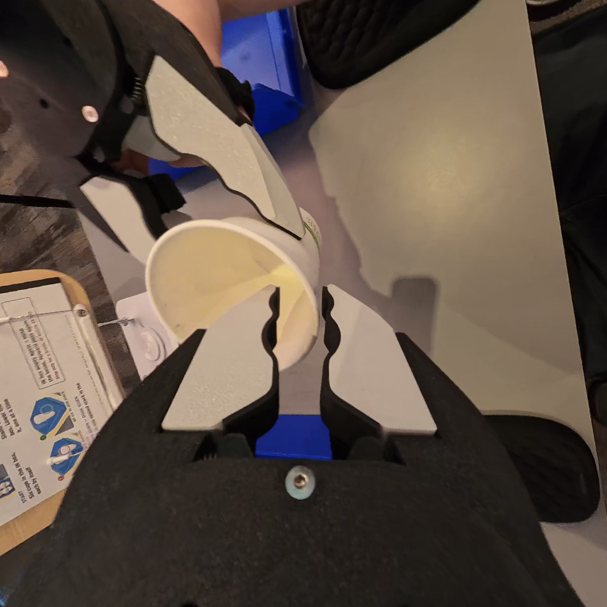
Input: Looking at this photo, what's the depth of the point at x=480, y=177, in centimetres?
Output: 26.0cm.
Input: Could you work out the distance between the point at x=1, y=571 and the point at x=480, y=177, in centimetres?
Output: 593.8cm.
Input: What's the z-distance of the point at x=18, y=199 from the camera, in centimetres?
Output: 83.8cm.
Input: From this vantage point, how far off is the point at x=566, y=341, in centimetres?
Output: 26.2cm.
